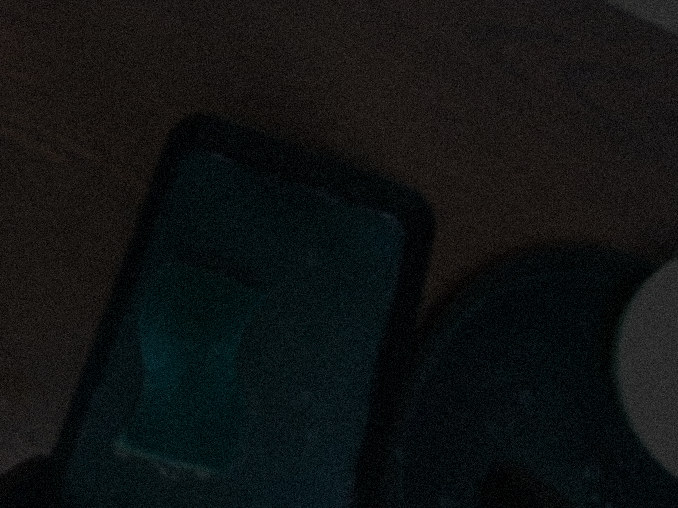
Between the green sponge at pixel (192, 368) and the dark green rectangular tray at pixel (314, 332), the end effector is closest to the green sponge.
